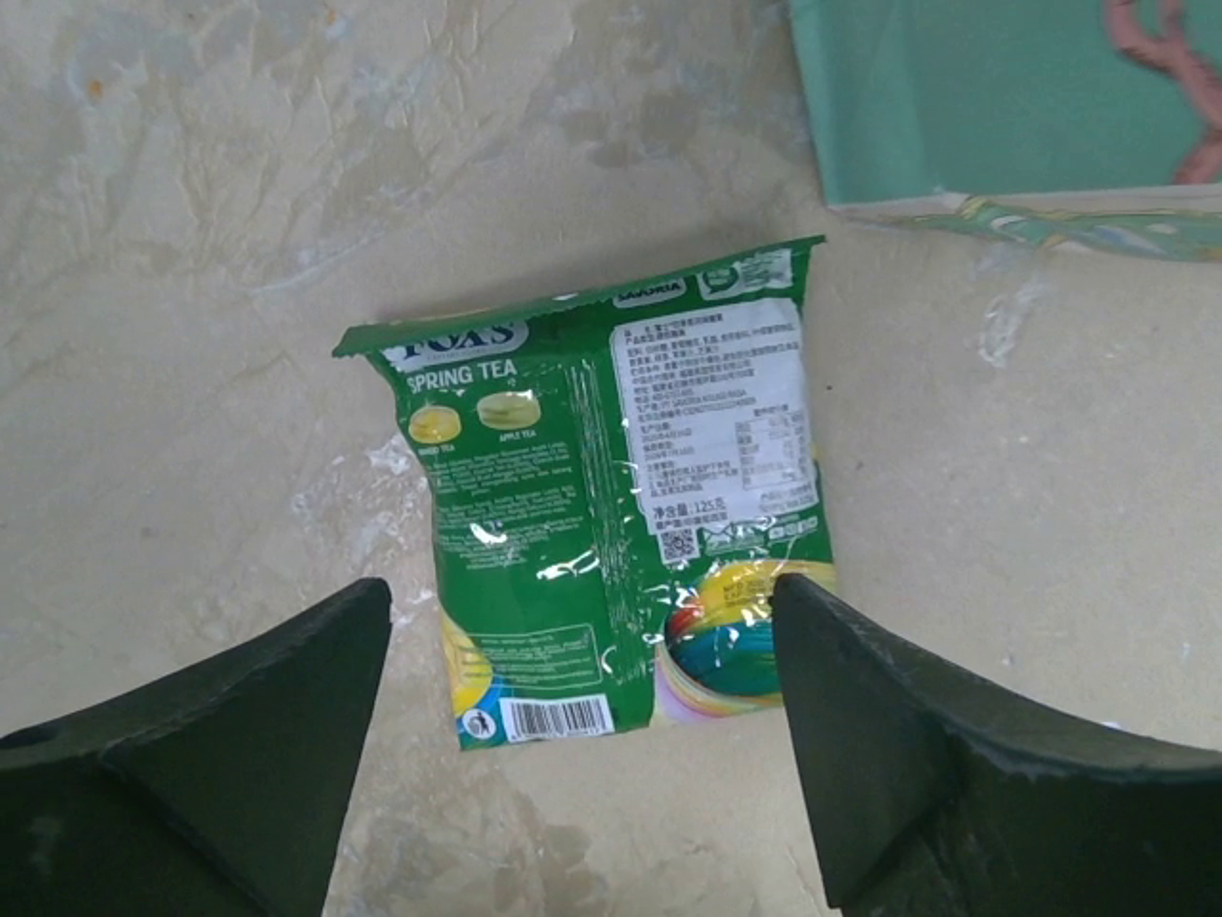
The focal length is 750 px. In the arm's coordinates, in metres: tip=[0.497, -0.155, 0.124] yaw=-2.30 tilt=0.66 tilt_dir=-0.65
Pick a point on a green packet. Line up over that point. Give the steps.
Green packet: at (613, 447)
Going straight down, the gripper lands at: (604, 503)
Error right in the picture ≈ 0.002 m
Error up in the picture ≈ 0.017 m
Picture right, in the arm's axes = (cos(yaw), sin(yaw)) = (cos(-2.30), sin(-2.30)) = (-0.666, -0.746)
Picture up, in the arm's axes = (-sin(yaw), cos(yaw)) = (0.746, -0.666)
Move = error right × picture right + error up × picture up = 0.002 × (-0.666, -0.746) + 0.017 × (0.746, -0.666) = (0.011, -0.013) m
Goal = tip + move = (0.497, -0.155) + (0.011, -0.013) = (0.508, -0.168) m
Distance to move = √(0.011² + (-0.013)²) = 0.017 m
Lined up before the move (within 0.02 m)? 0.017 < 0.02, so yes
